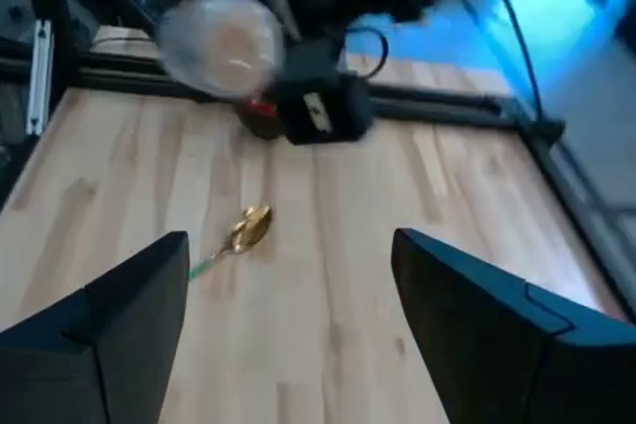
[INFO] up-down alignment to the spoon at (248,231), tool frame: 18.0 cm down
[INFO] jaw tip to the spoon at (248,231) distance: 40.6 cm
